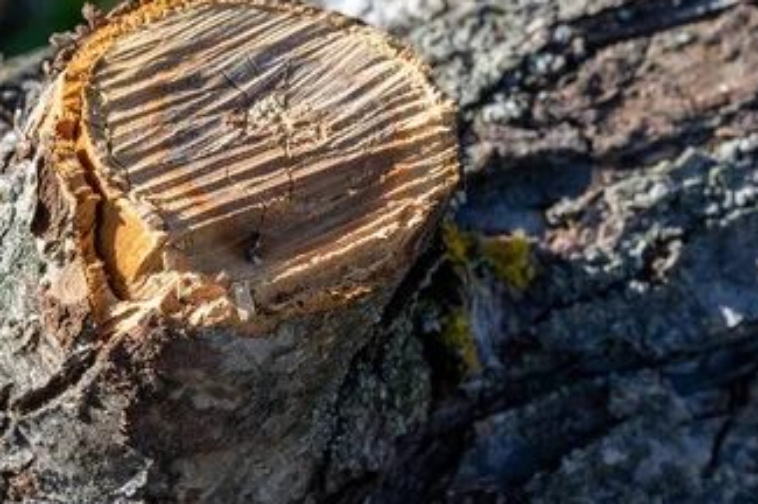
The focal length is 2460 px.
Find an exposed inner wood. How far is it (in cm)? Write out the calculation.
Pixel: (248, 155)
Edges: (57, 155), (453, 159)
Apparent size = √((453 - 57)² + (159 - 155)²) = 396 px
Real size ≈ 4.4 cm
Depth = focal length · real size / apparent size = 2460 · 4.4 / 396 = 27.3 cm
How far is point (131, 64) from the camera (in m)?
0.271
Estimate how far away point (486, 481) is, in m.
0.315
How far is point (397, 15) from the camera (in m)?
0.342
